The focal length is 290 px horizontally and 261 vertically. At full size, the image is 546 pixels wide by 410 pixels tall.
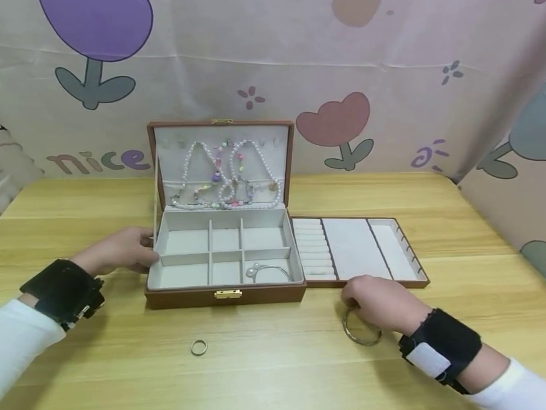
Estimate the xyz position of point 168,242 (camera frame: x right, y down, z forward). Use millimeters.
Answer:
(-190, 77, 519)

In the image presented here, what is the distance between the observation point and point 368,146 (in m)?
0.67

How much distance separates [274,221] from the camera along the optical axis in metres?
0.56

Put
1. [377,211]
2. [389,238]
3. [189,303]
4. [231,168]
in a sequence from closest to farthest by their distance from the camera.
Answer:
[189,303] < [231,168] < [389,238] < [377,211]

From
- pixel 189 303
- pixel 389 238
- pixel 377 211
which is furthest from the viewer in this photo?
pixel 377 211

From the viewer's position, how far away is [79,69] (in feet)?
1.39

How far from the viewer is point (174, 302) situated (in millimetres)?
426

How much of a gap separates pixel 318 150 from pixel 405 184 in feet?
0.78

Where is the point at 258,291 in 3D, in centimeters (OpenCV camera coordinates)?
(-2.1, 13.9, 42.3)

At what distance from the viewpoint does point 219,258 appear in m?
0.49

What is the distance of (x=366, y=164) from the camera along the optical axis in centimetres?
71.6

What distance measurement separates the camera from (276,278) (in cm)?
48.6

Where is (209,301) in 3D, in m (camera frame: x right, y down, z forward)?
(-0.096, 0.162, 0.438)

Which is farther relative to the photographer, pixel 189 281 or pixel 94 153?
pixel 94 153

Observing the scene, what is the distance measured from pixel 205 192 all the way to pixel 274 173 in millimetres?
130

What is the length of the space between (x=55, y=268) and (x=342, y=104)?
0.54 metres

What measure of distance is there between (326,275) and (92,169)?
54.9cm

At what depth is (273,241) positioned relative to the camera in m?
0.55

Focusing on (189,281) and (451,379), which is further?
(189,281)

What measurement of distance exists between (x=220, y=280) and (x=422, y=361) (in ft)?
0.94

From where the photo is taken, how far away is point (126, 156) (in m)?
0.60

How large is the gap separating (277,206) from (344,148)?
24.1 centimetres
